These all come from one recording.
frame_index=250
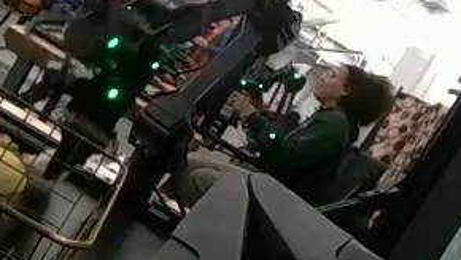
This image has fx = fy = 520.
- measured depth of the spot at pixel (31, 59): 171.2cm
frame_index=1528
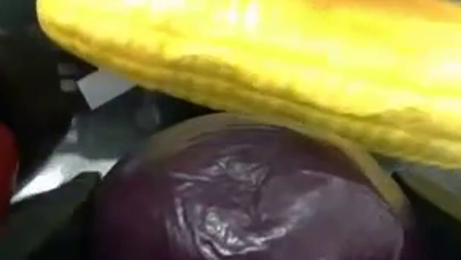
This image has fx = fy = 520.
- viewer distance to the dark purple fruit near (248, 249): 7.5cm
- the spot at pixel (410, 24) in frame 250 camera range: 467.5cm
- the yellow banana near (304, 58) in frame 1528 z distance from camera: 10.9cm
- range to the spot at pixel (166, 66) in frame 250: 65.9cm
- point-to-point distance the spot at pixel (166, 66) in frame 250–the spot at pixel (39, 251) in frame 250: 27.3cm
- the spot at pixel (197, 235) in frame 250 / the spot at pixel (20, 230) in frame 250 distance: 50.7cm
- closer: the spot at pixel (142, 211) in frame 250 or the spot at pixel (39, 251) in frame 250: the spot at pixel (39, 251) in frame 250
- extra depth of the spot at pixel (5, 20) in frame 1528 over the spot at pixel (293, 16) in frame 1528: 3.8cm
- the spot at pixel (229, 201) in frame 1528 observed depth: 7.8cm
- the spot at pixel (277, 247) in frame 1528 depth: 7.5cm
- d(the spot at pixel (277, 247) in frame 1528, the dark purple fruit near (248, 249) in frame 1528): 0.4cm
